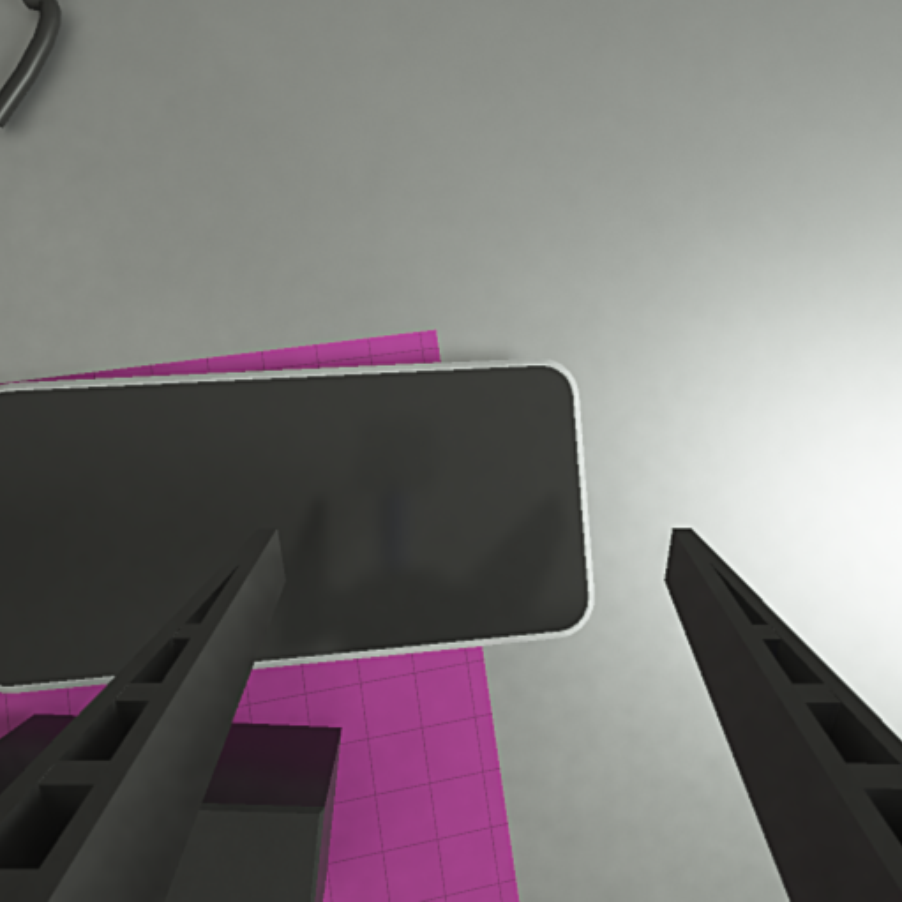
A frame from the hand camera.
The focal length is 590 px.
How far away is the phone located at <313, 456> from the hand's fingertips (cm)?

5.2 centimetres

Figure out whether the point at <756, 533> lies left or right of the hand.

Right

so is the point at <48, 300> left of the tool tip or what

Yes

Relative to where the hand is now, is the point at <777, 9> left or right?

Right

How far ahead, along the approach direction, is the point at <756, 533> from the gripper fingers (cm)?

4.6 centimetres

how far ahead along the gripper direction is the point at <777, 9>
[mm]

117 millimetres

